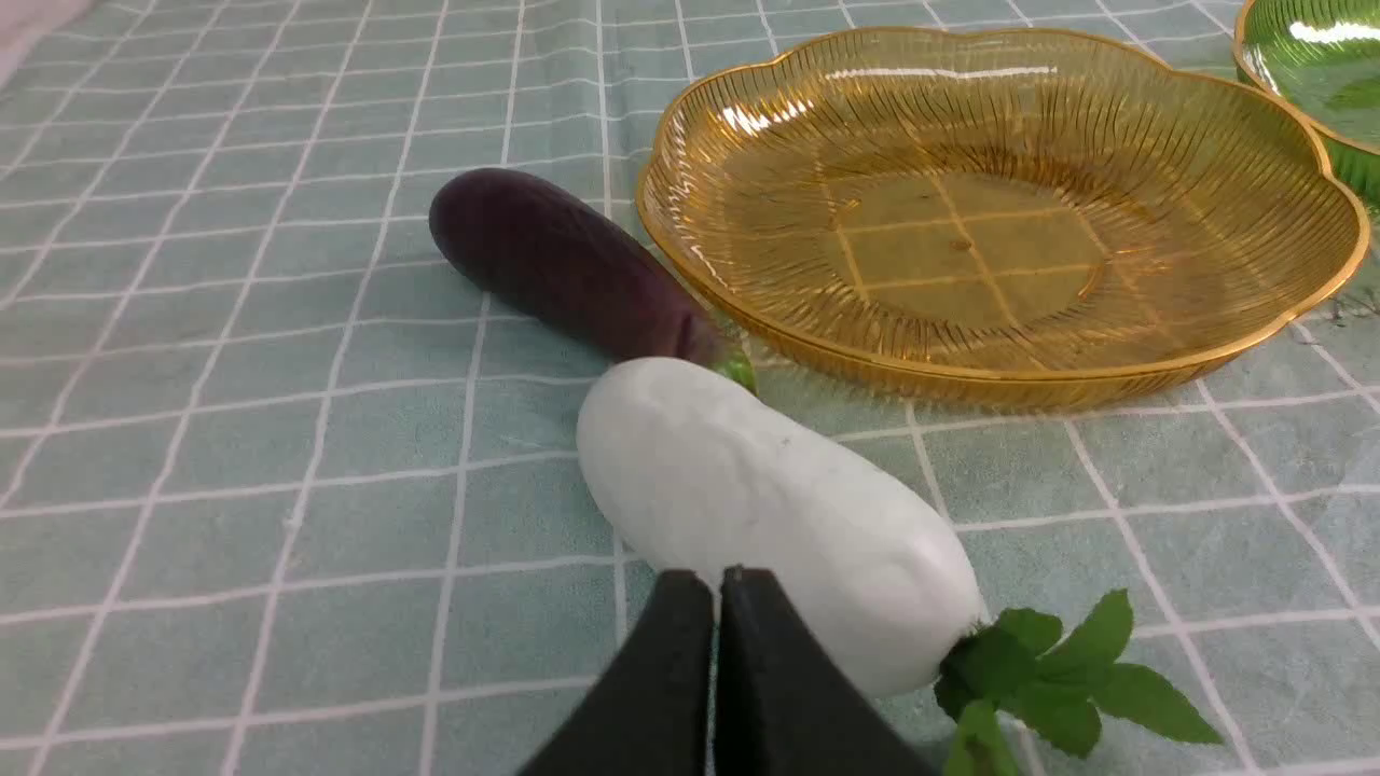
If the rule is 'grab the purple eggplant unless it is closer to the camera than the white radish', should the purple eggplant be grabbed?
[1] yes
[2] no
[1]
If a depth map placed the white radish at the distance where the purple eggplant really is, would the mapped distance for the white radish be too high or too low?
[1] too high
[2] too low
[1]
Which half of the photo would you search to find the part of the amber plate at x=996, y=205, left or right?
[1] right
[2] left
[1]
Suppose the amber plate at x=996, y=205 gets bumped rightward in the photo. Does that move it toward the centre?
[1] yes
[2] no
[2]
